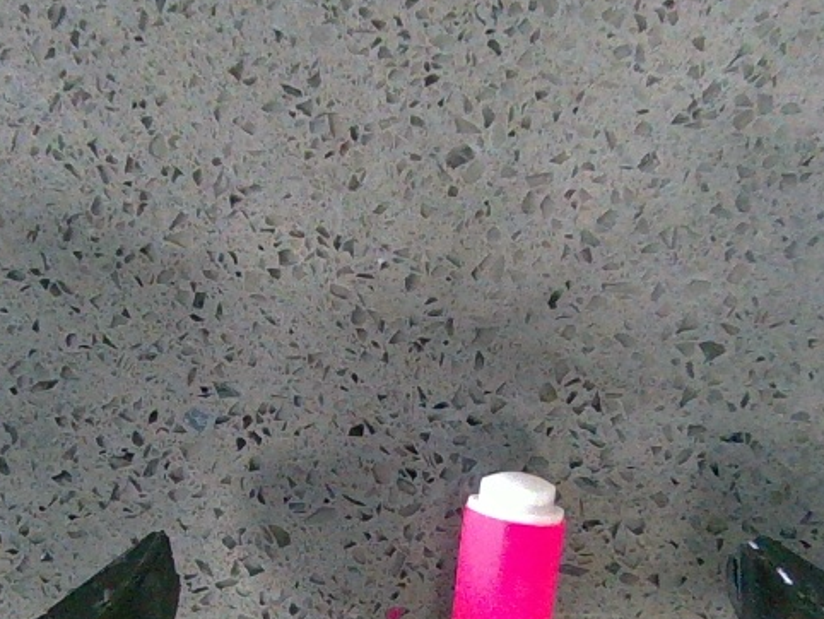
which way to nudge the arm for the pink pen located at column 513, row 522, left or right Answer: Pretty sure it's right.
